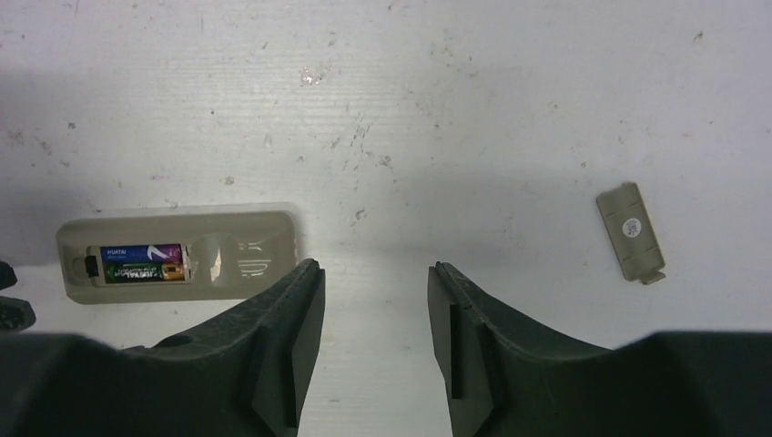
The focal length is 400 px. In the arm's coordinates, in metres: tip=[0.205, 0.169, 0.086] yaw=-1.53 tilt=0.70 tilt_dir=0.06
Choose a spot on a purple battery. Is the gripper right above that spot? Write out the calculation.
Purple battery: at (154, 252)
Where the gripper would land: (379, 225)
Gap right in the image ≈ -0.123 m
Gap up in the image ≈ -0.011 m
Image right, in the arm's axes = (cos(yaw), sin(yaw)) = (cos(-1.53), sin(-1.53)) = (0.041, -0.999)
Image up, in the arm's axes = (-sin(yaw), cos(yaw)) = (0.999, 0.041)
Move = gap right × image right + gap up × image up = -0.123 × (0.041, -0.999) + (-0.011) × (0.999, 0.041) = (-0.016, 0.122) m
New position = tip + move = (0.205, 0.169) + (-0.016, 0.122) = (0.189, 0.291) m
Distance to move = √((-0.016)² + 0.122²) = 0.123 m
Lined up (within 0.02 m)? 0.123 ≥ 0.02, so no
